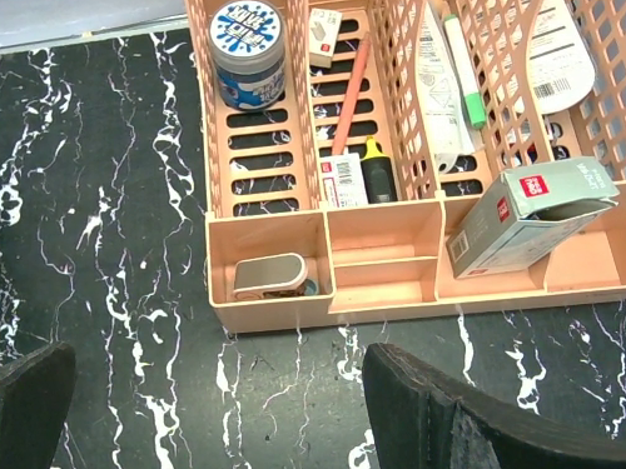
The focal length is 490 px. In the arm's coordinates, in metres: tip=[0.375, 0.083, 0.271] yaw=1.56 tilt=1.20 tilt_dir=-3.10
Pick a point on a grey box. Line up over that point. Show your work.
Grey box: pixel (537, 204)
Spot straight below the gripper: (268, 416)
Gap right in the picture ≈ 0.161 m
Gap up in the picture ≈ 0.101 m
Picture right, in the arm's axes = (cos(yaw), sin(yaw)) = (cos(1.56), sin(1.56)) = (0.011, 1.000)
Picture up, in the arm's axes = (-sin(yaw), cos(yaw)) = (-1.000, 0.011)
Move = gap right · picture right + gap up · picture up = 0.161 · (0.011, 1.000) + 0.101 · (-1.000, 0.011) = (-0.099, 0.162) m
Goal = tip + move = (0.375, 0.083) + (-0.099, 0.162) = (0.276, 0.245) m
Length of the move = √((-0.099)² + 0.162²) = 0.190 m
Already lined up (within 0.02 m)? 0.190 ≥ 0.02, so no
